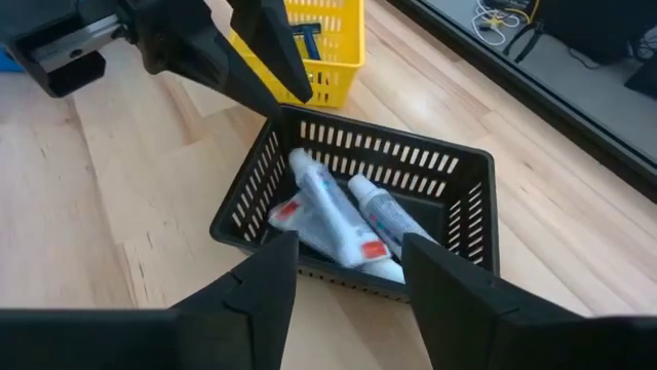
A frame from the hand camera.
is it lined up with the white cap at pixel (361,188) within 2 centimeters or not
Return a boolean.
false
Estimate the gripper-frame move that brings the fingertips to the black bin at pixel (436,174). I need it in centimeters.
right 7.0 centimeters, down 2.1 centimeters, forward 13.5 centimeters
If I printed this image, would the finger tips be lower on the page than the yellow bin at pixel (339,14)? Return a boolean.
true
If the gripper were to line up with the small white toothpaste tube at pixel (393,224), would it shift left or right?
right
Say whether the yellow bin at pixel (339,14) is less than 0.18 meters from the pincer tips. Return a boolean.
false
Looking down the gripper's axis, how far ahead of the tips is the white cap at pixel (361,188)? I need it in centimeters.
13.1 centimeters
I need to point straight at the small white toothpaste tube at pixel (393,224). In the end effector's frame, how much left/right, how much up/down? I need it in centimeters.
right 3.3 centimeters, down 4.4 centimeters
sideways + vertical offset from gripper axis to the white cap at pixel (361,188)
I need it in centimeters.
right 1.5 centimeters, down 3.1 centimeters
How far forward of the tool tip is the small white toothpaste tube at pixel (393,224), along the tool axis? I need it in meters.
0.100 meters
